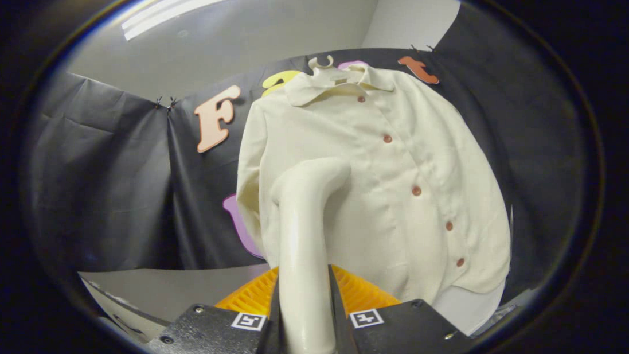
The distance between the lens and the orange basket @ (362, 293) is 9 cm.
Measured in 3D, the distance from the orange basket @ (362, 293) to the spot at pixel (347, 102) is 31 cm.
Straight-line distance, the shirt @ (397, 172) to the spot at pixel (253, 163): 21 cm.
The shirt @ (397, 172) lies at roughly 25 cm from the camera.
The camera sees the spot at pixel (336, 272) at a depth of 12 cm.
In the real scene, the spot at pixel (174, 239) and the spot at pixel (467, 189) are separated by 86 cm, point to point.
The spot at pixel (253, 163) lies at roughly 27 cm from the camera.
